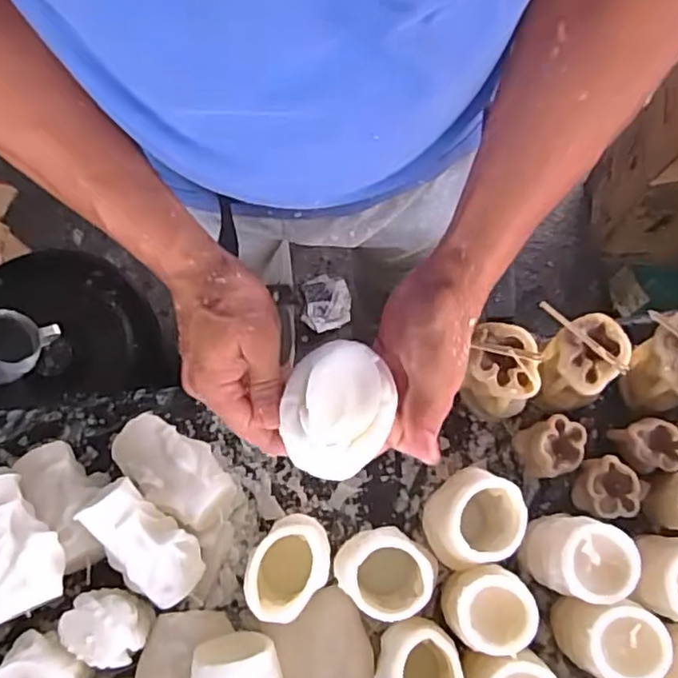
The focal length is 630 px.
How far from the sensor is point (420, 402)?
390mm

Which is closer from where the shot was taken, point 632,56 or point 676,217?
point 632,56

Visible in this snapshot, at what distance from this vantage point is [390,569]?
1.756 feet

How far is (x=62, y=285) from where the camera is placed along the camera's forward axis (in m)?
1.02

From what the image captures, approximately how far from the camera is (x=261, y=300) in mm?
426

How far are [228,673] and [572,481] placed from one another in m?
0.34

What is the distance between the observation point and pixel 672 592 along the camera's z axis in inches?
18.11

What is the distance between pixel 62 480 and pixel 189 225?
266 mm

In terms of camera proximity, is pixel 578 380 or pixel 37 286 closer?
pixel 578 380

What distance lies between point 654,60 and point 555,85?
1.95 inches

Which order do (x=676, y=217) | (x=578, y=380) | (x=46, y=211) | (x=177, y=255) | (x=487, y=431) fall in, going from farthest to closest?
(x=46, y=211) > (x=676, y=217) > (x=487, y=431) > (x=578, y=380) > (x=177, y=255)

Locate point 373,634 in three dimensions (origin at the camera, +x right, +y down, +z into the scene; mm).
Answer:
(31, 269, 543)

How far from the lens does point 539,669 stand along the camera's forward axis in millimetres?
446

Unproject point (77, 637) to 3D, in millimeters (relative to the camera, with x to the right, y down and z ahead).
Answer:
(-201, 232, 463)

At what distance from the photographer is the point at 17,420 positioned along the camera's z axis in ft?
1.96

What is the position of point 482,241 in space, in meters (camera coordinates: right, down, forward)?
(0.090, -0.058, 0.408)

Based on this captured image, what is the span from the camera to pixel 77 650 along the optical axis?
46.2 cm

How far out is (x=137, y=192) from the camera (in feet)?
1.36

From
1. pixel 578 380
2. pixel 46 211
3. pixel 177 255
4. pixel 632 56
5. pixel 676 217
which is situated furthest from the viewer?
pixel 46 211

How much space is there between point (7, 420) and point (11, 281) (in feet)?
1.62

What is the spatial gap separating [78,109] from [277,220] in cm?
18.8

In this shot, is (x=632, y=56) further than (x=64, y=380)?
No

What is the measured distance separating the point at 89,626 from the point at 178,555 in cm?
8.4
